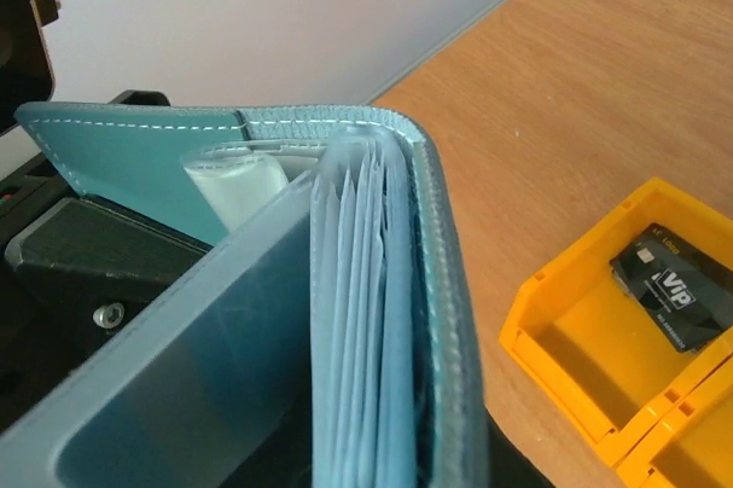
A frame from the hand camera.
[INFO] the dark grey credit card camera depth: 35.3 centimetres
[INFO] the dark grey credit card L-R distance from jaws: 22.9 centimetres right
